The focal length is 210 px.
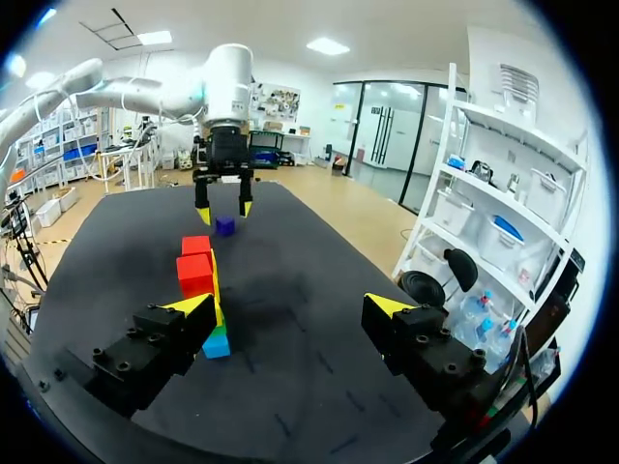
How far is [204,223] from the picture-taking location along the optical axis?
446mm

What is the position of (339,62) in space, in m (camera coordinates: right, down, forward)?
(0.904, -3.295, 3.101)

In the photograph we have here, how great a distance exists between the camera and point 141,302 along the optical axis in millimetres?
223

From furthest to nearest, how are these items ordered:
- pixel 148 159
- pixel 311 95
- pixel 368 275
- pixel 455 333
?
pixel 311 95, pixel 148 159, pixel 455 333, pixel 368 275

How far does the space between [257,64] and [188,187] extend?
13.374ft

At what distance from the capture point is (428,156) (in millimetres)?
2500

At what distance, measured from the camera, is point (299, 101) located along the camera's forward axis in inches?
151.85

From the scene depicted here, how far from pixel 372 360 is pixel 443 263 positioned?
49.47 inches

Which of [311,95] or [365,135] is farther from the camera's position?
[311,95]

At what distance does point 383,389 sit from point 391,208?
3161 mm

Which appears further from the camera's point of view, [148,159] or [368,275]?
[148,159]

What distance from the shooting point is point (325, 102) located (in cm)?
400.5

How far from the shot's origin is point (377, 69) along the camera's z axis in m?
2.751

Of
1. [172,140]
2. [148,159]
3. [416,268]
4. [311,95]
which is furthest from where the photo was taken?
[311,95]

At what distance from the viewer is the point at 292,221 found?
0.517m

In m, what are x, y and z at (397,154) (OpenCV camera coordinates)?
(1.736, -1.196, 3.005)

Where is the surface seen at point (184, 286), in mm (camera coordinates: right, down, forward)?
(-93, 52, 148)

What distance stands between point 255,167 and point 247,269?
3800 millimetres

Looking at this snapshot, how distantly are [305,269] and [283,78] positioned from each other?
445.2 cm

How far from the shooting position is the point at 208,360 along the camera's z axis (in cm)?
18.4

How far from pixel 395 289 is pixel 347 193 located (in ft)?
9.790

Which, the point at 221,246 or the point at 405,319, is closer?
the point at 405,319

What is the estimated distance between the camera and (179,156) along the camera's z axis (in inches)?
133.95
